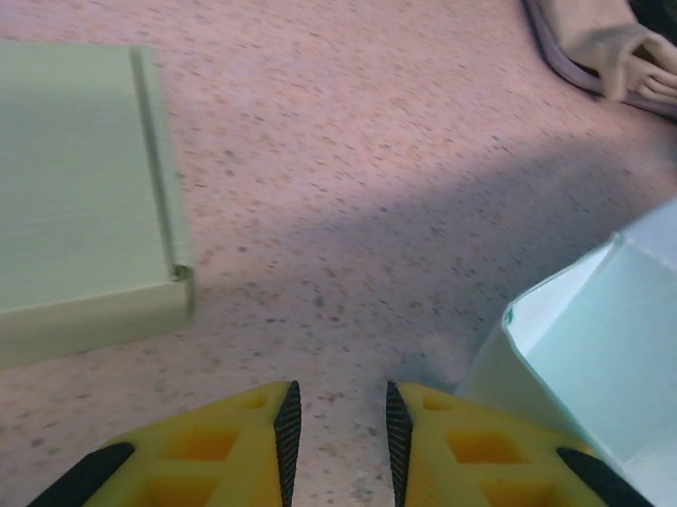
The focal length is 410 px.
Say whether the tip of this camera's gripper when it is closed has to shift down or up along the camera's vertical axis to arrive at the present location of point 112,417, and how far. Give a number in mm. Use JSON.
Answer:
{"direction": "down", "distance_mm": 19}

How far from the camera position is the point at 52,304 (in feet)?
0.348

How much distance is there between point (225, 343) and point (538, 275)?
0.162m

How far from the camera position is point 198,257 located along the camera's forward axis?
0.166 metres

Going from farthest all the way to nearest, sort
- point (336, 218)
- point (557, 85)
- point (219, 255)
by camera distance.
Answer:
point (557, 85) > point (336, 218) > point (219, 255)

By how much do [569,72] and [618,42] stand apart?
1.54 inches

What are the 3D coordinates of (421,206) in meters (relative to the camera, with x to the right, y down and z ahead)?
(0.043, -0.024, 0.216)

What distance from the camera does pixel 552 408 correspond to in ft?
0.241

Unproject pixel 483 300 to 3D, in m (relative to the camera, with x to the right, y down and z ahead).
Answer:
(0.070, 0.023, 0.197)

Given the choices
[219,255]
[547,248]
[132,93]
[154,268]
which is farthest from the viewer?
[547,248]

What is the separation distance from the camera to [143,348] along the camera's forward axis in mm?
144

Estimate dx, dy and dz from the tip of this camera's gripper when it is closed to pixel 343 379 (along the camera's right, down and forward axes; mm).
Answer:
(1, 15, 66)

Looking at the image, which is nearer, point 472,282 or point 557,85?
point 472,282

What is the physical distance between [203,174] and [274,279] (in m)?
0.060

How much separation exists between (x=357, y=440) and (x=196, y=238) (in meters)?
0.101

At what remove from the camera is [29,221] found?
114 millimetres

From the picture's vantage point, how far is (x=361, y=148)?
224mm

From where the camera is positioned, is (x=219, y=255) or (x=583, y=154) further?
(x=583, y=154)

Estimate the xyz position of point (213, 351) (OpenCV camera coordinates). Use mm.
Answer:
(-46, 36, 150)

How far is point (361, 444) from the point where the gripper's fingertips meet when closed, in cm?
6.6

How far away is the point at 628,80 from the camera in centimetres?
30.2

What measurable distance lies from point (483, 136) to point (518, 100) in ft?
0.203

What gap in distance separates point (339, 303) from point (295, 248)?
0.101 ft

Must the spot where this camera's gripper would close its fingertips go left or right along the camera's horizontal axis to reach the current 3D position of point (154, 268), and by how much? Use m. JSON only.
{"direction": "left", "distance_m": 0.054}

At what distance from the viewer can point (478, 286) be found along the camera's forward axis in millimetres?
200

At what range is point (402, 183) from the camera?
22.0cm

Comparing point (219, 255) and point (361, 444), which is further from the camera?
point (219, 255)
